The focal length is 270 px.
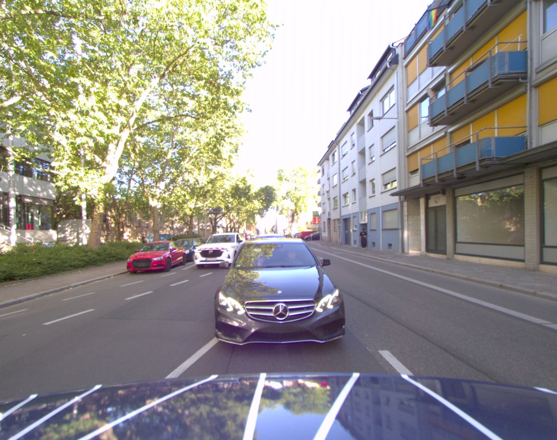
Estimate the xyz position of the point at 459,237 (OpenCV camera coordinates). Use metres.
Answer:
(8.43, 0.87, 13.27)

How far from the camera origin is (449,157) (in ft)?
37.5

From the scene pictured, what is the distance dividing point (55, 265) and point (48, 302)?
4014 millimetres

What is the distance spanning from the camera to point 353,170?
28754 mm

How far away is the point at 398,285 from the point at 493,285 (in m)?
2.61

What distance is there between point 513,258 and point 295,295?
10489 millimetres

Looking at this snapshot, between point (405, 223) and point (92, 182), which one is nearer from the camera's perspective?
point (92, 182)

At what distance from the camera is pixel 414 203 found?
57.1 feet

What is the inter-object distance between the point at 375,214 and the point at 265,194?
2781 cm

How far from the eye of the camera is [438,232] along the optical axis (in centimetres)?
1452

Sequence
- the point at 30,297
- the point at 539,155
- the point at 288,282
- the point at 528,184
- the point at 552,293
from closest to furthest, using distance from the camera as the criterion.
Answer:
the point at 288,282
the point at 552,293
the point at 30,297
the point at 539,155
the point at 528,184

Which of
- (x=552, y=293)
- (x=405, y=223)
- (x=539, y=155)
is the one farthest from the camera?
(x=405, y=223)

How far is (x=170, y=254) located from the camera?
1264cm

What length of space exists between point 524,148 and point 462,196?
3.50 m

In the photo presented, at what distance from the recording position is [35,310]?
21.3ft

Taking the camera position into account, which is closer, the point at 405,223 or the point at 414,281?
the point at 414,281

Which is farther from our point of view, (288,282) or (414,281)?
(414,281)

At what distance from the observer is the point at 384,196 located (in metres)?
20.8

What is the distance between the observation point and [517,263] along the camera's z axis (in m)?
10.1

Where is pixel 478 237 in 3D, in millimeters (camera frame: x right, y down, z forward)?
(9249, 864, 13269)

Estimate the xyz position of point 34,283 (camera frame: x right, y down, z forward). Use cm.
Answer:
(-901, 233, 952)

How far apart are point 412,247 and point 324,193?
26.0m

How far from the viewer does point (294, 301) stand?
3.49 m
